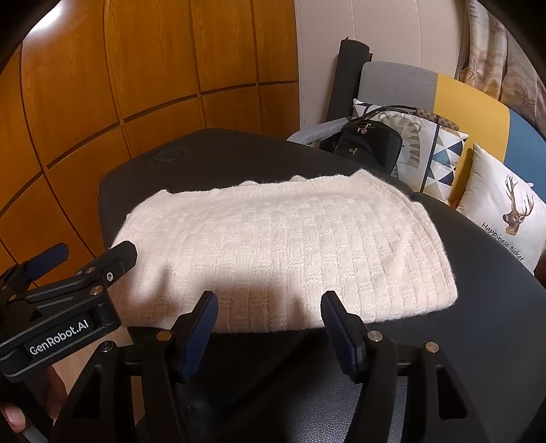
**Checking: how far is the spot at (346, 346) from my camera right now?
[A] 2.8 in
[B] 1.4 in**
A

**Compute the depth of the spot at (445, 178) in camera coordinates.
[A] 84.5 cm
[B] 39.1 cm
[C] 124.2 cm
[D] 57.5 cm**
D

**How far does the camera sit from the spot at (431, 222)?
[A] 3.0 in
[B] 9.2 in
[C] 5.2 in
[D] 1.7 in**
B

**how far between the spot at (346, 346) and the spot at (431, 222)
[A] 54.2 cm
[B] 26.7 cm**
B

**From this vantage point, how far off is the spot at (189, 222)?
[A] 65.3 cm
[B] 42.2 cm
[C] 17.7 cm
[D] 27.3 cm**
D

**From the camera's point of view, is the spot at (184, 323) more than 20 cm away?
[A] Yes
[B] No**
B

